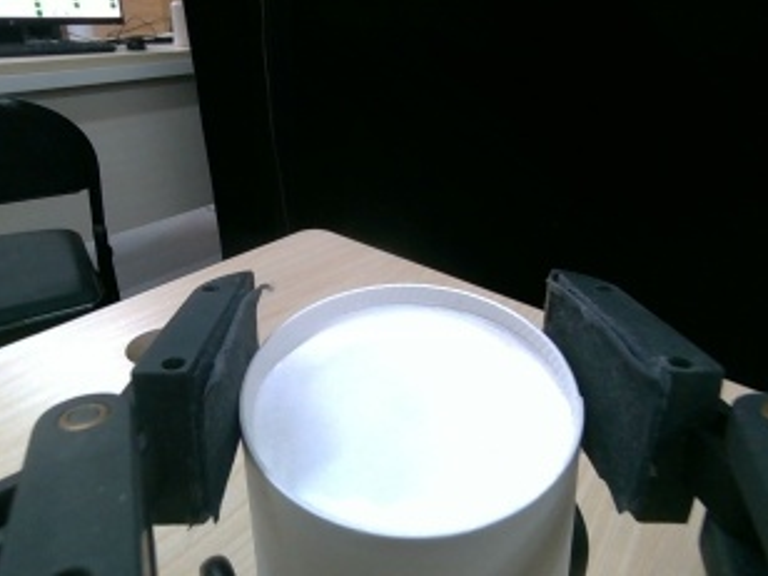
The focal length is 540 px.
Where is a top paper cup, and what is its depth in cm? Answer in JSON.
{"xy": [412, 422], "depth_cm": 8.2}
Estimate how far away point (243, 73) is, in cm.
136.1
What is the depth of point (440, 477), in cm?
7.5
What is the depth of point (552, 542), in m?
0.076
